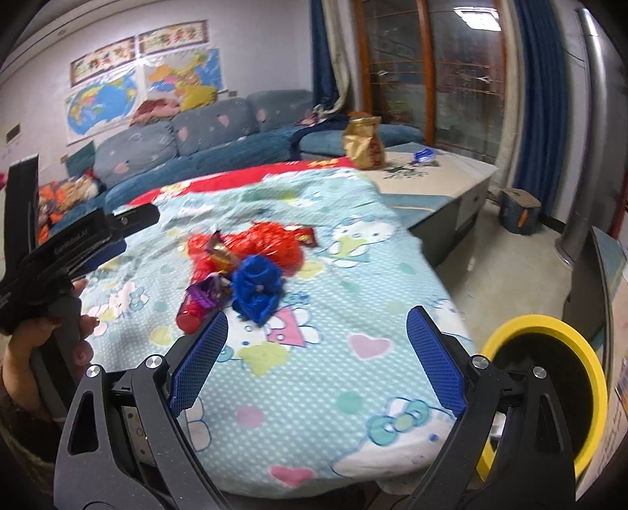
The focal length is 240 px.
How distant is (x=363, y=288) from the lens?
25.6 cm

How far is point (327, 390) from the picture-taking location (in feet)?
0.538

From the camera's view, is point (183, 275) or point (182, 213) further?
point (182, 213)

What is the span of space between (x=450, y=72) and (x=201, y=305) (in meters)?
2.574

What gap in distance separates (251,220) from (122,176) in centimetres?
229.7

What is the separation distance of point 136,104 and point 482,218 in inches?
136.82

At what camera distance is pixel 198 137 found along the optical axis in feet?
6.994

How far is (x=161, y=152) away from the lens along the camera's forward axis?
6.371 ft

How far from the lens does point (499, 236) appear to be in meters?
1.220

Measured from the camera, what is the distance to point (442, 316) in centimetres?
21.3

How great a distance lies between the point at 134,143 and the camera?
1756 millimetres

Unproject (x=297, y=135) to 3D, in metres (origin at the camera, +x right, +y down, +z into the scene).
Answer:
(-0.149, -1.063, 2.070)

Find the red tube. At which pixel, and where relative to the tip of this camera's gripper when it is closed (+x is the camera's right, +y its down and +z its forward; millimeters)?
(190, 316), offset (-122, 29, 81)

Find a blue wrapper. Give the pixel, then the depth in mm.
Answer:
(424, 156), 1076 mm

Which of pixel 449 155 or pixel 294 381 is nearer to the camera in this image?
pixel 294 381

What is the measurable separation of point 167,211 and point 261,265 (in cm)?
39.9

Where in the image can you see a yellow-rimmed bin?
(576, 379)

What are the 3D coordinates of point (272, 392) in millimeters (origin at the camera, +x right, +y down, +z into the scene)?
(-33, 112, 166)

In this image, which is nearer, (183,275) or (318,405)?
(318,405)

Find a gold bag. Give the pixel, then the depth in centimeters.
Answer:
(363, 143), 96.6 centimeters

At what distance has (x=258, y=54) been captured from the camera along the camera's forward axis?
2.333 meters
